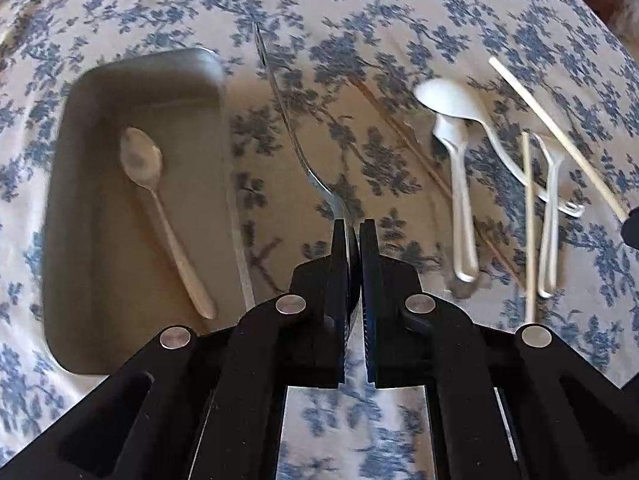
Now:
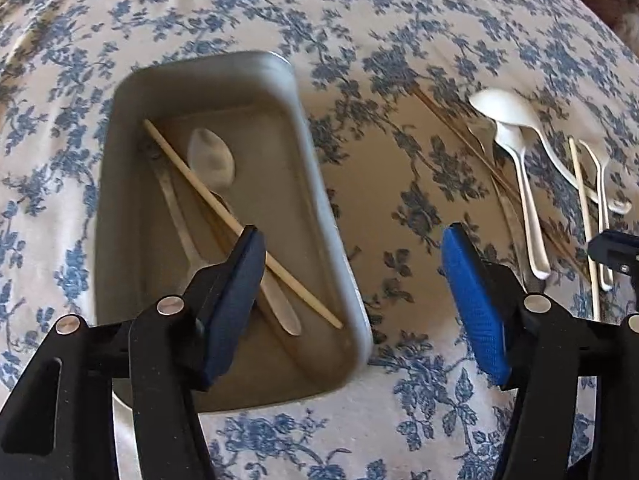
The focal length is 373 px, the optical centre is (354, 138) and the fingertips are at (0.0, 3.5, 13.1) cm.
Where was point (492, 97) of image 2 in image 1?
[437, 88]
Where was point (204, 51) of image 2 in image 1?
[162, 43]
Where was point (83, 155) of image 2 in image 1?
[51, 146]
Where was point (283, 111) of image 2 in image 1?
[214, 105]
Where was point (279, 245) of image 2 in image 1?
[199, 235]
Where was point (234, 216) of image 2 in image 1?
[162, 209]
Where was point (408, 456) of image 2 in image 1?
[311, 442]
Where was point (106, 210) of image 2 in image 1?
[56, 199]
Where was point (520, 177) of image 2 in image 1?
[455, 174]
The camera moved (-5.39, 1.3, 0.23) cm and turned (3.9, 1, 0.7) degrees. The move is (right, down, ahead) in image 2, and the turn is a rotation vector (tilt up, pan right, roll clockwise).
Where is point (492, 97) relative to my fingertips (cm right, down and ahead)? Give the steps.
In image 1: (437, 88)
Lens distortion: too large to triangulate
Depth ≈ 29.3 cm
Right of the camera ≈ 11.4 cm
Down from the camera ≈ -3.4 cm
Offset = (right, down, depth) − fingertips = (11.4, -3.4, 29.3) − (0.0, 3.5, 13.1) = (11.4, -6.9, 16.2) cm
Between the fingers? no
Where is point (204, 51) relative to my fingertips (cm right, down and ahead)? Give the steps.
In image 1: (162, 43)
Lens distortion: too large to triangulate
Depth ≈ 31.8 cm
Right of the camera ≈ -14.0 cm
Down from the camera ≈ -8.1 cm
Offset = (right, down, depth) − fingertips = (-14.0, -8.1, 31.8) − (0.0, 3.5, 13.1) = (-14.0, -11.6, 18.7) cm
Between the fingers? no
